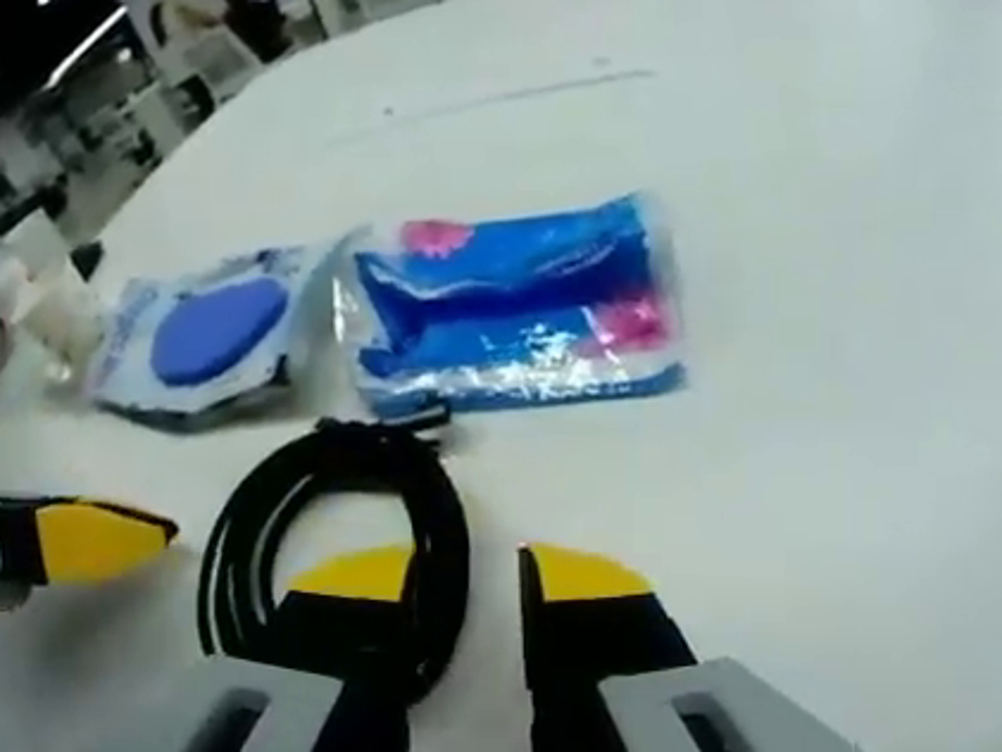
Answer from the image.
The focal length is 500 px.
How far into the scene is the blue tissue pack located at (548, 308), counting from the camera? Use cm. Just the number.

19.5

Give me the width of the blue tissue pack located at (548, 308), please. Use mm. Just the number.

141

